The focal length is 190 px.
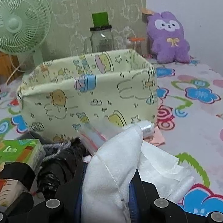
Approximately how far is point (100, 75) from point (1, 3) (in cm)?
44.7

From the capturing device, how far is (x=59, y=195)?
8.2cm

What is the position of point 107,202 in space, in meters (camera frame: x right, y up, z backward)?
(-0.002, -0.044, -0.083)

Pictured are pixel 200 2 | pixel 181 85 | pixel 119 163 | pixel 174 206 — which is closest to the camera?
pixel 174 206

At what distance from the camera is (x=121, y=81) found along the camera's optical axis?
0.237 metres

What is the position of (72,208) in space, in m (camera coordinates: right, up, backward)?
(-0.017, -0.042, -0.073)

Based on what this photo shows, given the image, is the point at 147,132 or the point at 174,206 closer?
the point at 174,206

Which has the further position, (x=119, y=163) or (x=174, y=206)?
(x=119, y=163)

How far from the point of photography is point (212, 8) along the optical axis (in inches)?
24.27

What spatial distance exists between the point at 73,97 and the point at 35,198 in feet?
0.447

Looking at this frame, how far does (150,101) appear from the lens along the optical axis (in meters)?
0.256

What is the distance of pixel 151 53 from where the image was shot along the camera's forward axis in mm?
718

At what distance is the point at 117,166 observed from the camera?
0.096 meters

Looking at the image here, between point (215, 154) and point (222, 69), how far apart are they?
70.2 cm

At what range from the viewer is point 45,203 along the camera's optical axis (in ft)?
0.240

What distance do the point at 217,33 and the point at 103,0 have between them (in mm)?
496

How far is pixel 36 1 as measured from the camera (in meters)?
0.432
